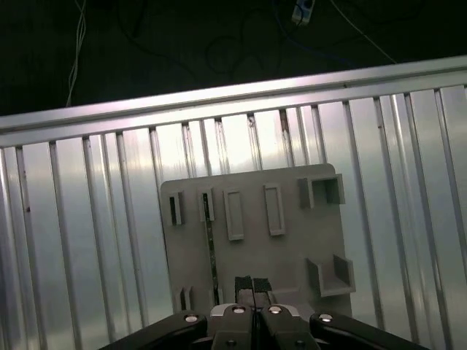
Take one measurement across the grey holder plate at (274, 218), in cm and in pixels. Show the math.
Actual size ~ 20.5 cm
Edges: (167, 257), (342, 238)
Apparent size = sqrt((342 - 167)**2 + (257 - 238)**2) = 176 px
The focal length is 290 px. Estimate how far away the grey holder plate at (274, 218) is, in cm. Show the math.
Distance from the camera = focal length * actual size / apparent size = 290 * 20.5 / 176 = 33.8 cm
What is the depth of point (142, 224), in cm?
34.1
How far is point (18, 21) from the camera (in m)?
1.168
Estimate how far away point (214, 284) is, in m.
0.325
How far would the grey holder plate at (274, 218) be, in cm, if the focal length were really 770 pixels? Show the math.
Distance from the camera = focal length * actual size / apparent size = 770 * 20.5 / 176 = 89.7 cm
